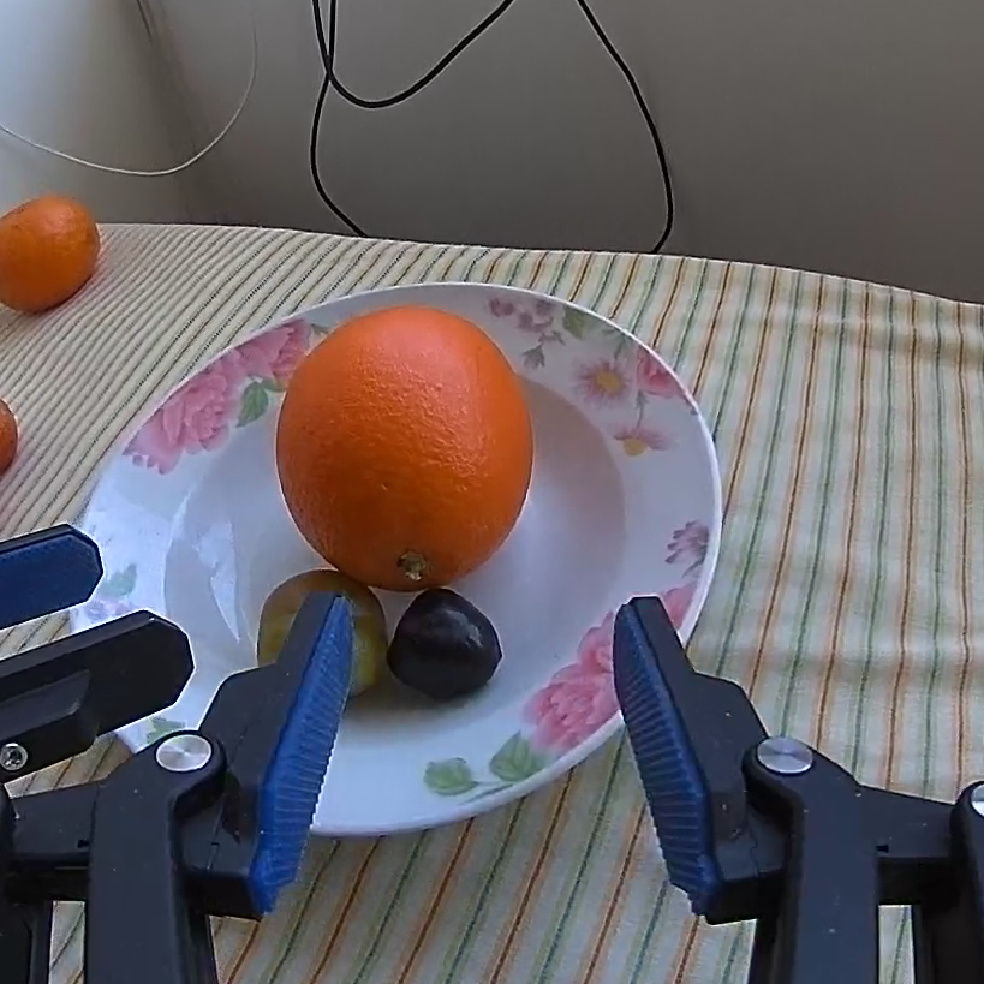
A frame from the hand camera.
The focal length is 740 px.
Question: Determine the bigger item in real life: the large orange near (x=407, y=418) or the dark fruit near (x=447, y=651).
Answer: large orange

Question: Taking the flowered plate near (x=194, y=531) as reference, does the dark fruit near (x=447, y=651) lie to the right or left of it in the picture?
Answer: right

Question: Going by the photo, to move the large orange near (x=407, y=418) to where the flowered plate near (x=194, y=531) is, would you go right or left?
Answer: left

